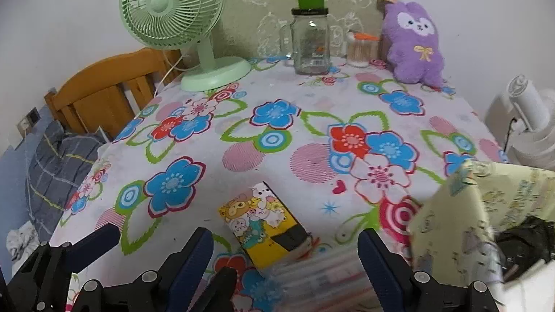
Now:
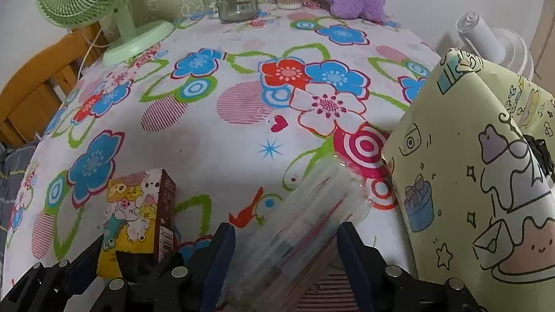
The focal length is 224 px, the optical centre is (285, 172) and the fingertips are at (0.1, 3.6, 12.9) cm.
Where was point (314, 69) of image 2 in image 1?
[374, 138]
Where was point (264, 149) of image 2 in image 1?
[325, 208]
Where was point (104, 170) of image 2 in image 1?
[184, 193]
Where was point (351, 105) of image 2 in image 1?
[398, 178]
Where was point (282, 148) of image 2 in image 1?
[339, 208]
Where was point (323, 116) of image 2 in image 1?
[375, 186]
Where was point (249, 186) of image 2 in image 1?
[309, 235]
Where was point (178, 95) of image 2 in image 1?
[257, 143]
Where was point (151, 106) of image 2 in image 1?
[232, 147]
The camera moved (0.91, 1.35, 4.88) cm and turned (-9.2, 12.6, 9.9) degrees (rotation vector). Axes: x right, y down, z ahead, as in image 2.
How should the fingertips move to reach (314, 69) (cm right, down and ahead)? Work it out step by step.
In image 1: (374, 138)
Lens distortion: too large to triangulate
Depth: about 23.0 cm
Right of the camera: about 3.3 cm
Down from the camera: about -11.6 cm
Offset = (right, down, depth) - fingertips = (3.3, -11.6, 23.0) - (0.1, 3.6, 12.9) = (3.2, -15.2, 10.1) cm
Between the fingers? no
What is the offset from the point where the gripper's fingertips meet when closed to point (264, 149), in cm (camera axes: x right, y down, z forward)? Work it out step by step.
In image 1: (325, 208)
Lens distortion: small
With the camera's turn undone = (325, 208) rotated by (9.2, -12.6, -9.9) degrees = (278, 168)
Parallax in y = 168 - 149 = 19 px
Pixels from centre = 168 - 172 = -4 px
Depth = (focal length * move down - pixels from centre * move ahead) / parallax = (224 * 1.35 - (-4) * 4.88) / 19 = (302.4 - (-19.52)) / 19 = 321.92 / 19 = 16.9 cm
Right of the camera = (x - centre x) * depth / focal length = (264 - 285) * 16.9 / 224 = -1.6 cm
Down from the camera = (y - centre y) * depth / focal length = (149 - 172) * 16.9 / 224 = -1.7 cm
Offset = (right, down, depth) - fingertips = (-1.6, -1.7, 16.9) - (0.1, 3.6, 12.9) = (-1.7, -5.3, 4.0) cm
Between the fingers? no
